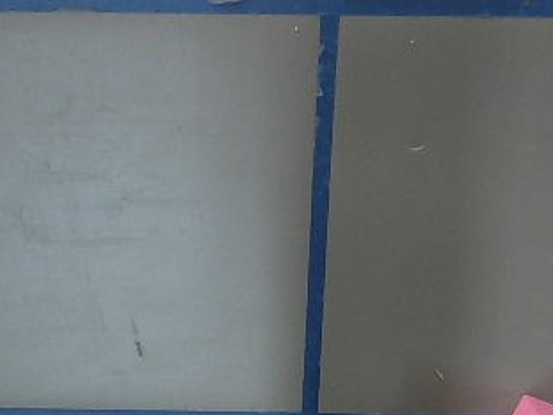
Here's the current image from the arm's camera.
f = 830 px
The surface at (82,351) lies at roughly 48.3 cm from the camera.
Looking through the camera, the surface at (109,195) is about 46.2 cm away.
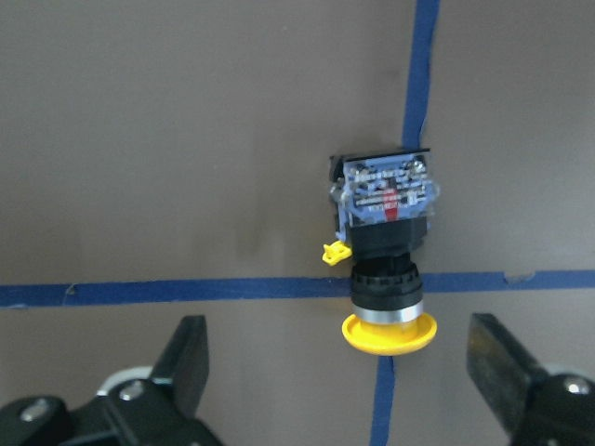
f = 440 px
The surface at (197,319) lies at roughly 14.2 cm from the camera.
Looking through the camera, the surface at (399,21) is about 17.0 cm away.
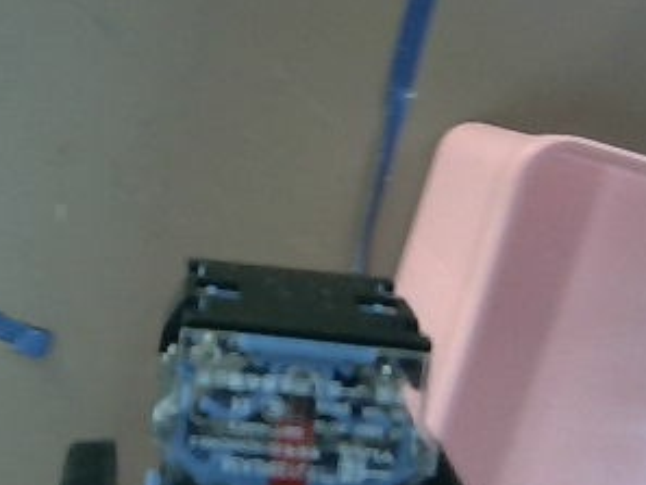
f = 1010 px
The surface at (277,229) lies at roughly 37.5 cm from the camera.
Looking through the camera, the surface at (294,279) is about 15.5 cm away.
